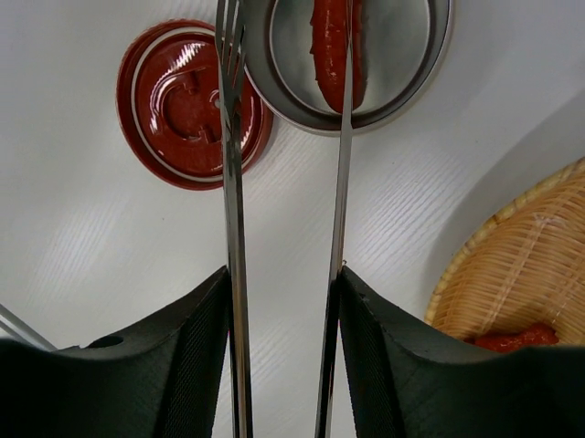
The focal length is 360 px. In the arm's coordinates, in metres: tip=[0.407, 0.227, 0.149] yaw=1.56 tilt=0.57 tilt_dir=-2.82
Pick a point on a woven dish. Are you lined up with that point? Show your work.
Woven dish: pixel (521, 265)
Spot straight below the gripper: (321, 193)
Gap right in the picture ≈ 0.142 m
Gap up in the picture ≈ -0.039 m
Picture right, in the arm's axes = (cos(yaw), sin(yaw)) = (cos(1.56), sin(1.56)) = (0.011, 1.000)
Picture up, in the arm's axes = (-sin(yaw), cos(yaw)) = (-1.000, 0.011)
Move = gap right · picture right + gap up · picture up = 0.142 · (0.011, 1.000) + (-0.039) · (-1.000, 0.011) = (0.041, 0.142) m
Goal = tip + move = (0.407, 0.227) + (0.041, 0.142) = (0.448, 0.369) m
Distance to move = √(0.041² + 0.142²) = 0.148 m
Lined up (within 0.02 m)? 0.148 ≥ 0.02, so no
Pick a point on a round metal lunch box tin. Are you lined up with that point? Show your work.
Round metal lunch box tin: pixel (420, 82)
Spot straight below the gripper: (321, 193)
Gap right in the picture ≈ 0.061 m
Gap up in the picture ≈ 0.079 m
Picture right, in the arm's axes = (cos(yaw), sin(yaw)) = (cos(1.56), sin(1.56)) = (0.011, 1.000)
Picture up, in the arm's axes = (-sin(yaw), cos(yaw)) = (-1.000, 0.011)
Move = gap right · picture right + gap up · picture up = 0.061 · (0.011, 1.000) + 0.079 · (-1.000, 0.011) = (-0.078, 0.062) m
Goal = tip + move = (0.407, 0.227) + (-0.078, 0.062) = (0.329, 0.289) m
Distance to move = √((-0.078)² + 0.062²) = 0.100 m
Lined up (within 0.02 m)? 0.100 ≥ 0.02, so no
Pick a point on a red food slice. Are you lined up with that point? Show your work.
Red food slice: pixel (328, 37)
Spot straight below the gripper: (321, 193)
Gap right in the picture ≈ 0.005 m
Gap up in the picture ≈ 0.101 m
Picture right, in the arm's axes = (cos(yaw), sin(yaw)) = (cos(1.56), sin(1.56)) = (0.011, 1.000)
Picture up, in the arm's axes = (-sin(yaw), cos(yaw)) = (-1.000, 0.011)
Move = gap right · picture right + gap up · picture up = 0.005 · (0.011, 1.000) + 0.101 · (-1.000, 0.011) = (-0.101, 0.006) m
Goal = tip + move = (0.407, 0.227) + (-0.101, 0.006) = (0.306, 0.233) m
Distance to move = √((-0.101)² + 0.006²) = 0.101 m
Lined up (within 0.02 m)? 0.101 ≥ 0.02, so no
